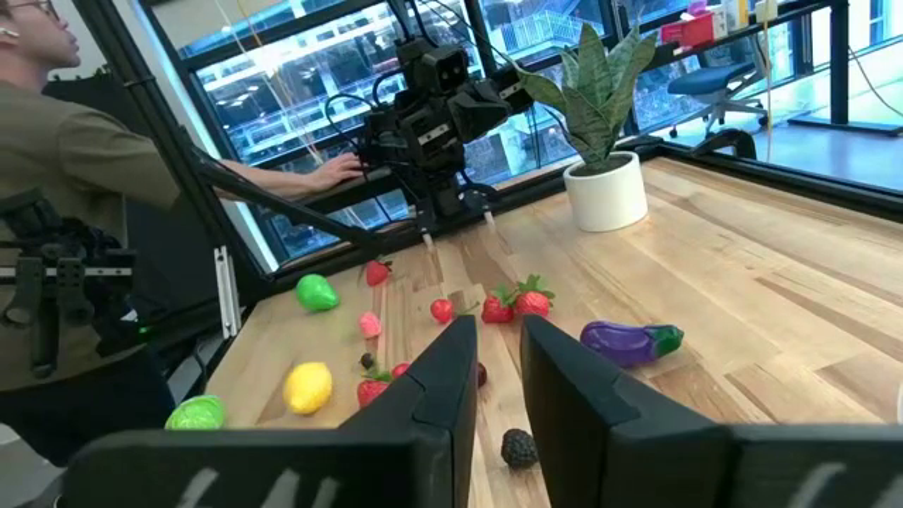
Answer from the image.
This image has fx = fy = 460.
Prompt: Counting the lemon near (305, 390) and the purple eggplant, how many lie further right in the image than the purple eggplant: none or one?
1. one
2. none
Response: 2

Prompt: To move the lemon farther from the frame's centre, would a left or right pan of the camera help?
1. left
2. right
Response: 2

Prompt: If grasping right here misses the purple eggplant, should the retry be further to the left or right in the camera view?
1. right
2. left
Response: 1

